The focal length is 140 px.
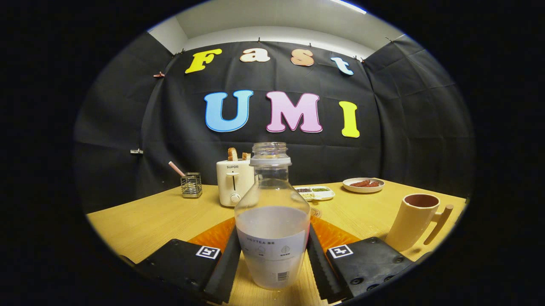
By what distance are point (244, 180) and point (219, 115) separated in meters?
0.55

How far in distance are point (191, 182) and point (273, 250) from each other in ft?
1.63

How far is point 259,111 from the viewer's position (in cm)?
77.4

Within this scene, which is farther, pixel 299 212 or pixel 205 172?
pixel 205 172

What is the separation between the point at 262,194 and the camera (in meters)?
0.10

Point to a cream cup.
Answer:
[414,221]

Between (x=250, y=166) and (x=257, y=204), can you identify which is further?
(x=250, y=166)

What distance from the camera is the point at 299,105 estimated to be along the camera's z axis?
0.81 m

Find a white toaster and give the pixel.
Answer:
(233,182)

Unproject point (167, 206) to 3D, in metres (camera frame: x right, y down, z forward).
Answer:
(-0.373, 0.190, 0.341)

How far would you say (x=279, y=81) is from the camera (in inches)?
31.35

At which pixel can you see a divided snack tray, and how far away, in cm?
[314, 192], 51.2 cm

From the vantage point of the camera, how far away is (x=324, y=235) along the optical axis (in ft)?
0.31

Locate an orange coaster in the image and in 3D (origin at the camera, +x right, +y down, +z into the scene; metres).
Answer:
(209, 237), at (-0.055, 0.075, 0.088)

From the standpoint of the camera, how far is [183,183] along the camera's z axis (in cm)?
45.1

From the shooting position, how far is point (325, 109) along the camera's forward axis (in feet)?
2.77

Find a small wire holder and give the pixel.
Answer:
[191, 185]

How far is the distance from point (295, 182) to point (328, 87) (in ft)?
2.70

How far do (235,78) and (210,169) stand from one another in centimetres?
68.8

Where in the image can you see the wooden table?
[140, 221]

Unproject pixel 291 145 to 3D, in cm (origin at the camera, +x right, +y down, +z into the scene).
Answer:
(8.4, -8.4, 80.2)

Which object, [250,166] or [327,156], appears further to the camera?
[327,156]

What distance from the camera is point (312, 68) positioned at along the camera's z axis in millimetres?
841
